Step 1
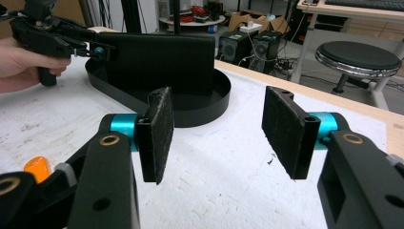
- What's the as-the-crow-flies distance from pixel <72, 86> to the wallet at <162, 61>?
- Approximately 17.7 centimeters.
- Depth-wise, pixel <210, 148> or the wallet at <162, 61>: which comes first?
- Pixel <210, 148>.
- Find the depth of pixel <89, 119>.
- Approximately 30.1 centimeters.
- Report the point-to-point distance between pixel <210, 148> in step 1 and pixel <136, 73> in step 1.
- Approximately 19.6 centimeters.
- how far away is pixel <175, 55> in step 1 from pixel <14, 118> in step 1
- Approximately 25.4 centimeters.
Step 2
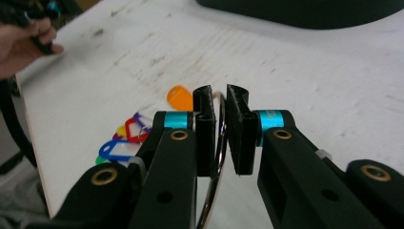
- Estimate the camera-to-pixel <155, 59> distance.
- Approximately 27.0 centimeters.
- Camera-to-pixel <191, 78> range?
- Approximately 22.2 centimeters.
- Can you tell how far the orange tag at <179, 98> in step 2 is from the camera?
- Approximately 20.2 centimeters.
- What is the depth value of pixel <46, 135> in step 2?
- Approximately 25.1 centimeters.
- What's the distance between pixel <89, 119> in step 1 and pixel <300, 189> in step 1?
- Approximately 29.1 centimeters.
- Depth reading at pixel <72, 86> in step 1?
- Approximately 37.7 centimeters.
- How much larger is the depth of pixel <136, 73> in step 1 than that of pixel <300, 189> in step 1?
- Approximately 14.2 centimeters.
